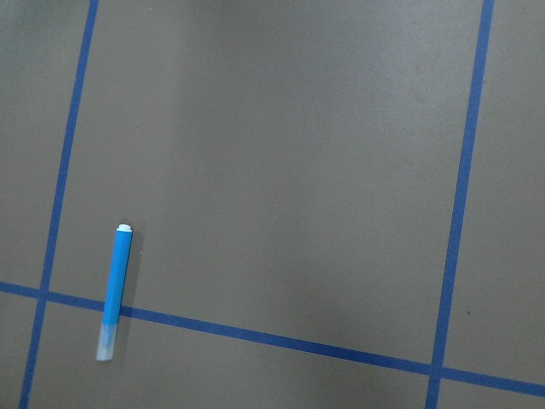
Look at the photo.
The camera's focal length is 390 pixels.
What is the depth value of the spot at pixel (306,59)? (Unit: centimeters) 39.1 cm from the camera.
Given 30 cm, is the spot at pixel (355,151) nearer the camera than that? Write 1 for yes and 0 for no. 0
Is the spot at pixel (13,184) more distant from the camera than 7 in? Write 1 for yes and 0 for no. 1
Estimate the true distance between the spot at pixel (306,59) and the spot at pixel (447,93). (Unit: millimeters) I'd say 139 mm.
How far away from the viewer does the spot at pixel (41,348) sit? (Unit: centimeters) The spot at pixel (41,348) sits about 40.4 cm away.
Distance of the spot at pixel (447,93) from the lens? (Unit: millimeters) 373 mm.
